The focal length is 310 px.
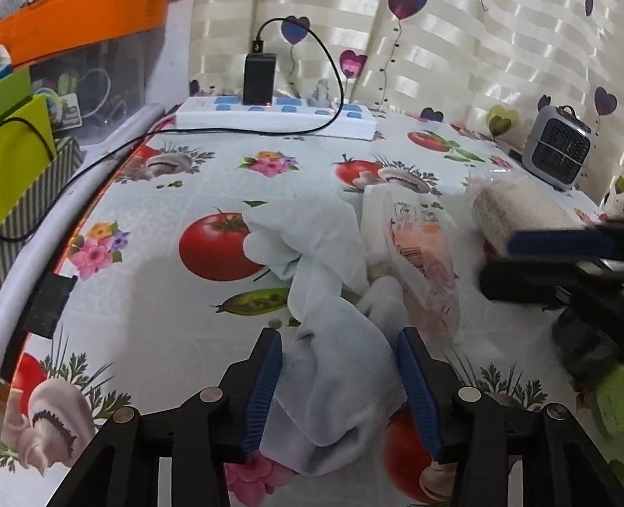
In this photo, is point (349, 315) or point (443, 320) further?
point (443, 320)

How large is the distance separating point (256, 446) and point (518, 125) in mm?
667

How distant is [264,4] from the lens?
0.325 m

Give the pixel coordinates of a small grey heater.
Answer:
(557, 153)

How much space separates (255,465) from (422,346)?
0.091 metres

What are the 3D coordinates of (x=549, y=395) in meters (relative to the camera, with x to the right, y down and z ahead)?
(0.155, 0.095, 0.141)

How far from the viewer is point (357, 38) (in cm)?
38.4

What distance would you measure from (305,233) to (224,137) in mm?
231

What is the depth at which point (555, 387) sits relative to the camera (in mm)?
145

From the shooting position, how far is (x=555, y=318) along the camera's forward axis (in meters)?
0.190

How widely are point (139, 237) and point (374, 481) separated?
214 millimetres

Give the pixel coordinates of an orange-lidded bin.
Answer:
(79,14)

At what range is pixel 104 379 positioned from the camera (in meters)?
0.126

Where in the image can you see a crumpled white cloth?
(332, 367)

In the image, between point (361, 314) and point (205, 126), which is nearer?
point (361, 314)

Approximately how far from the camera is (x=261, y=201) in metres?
0.247

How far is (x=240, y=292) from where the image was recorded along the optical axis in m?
0.181

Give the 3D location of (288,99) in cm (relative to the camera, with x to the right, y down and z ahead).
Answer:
(-3.5, -21.2, 38.5)

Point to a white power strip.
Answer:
[273,118]

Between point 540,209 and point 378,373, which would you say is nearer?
point 378,373

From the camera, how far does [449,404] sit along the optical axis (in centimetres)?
7.0
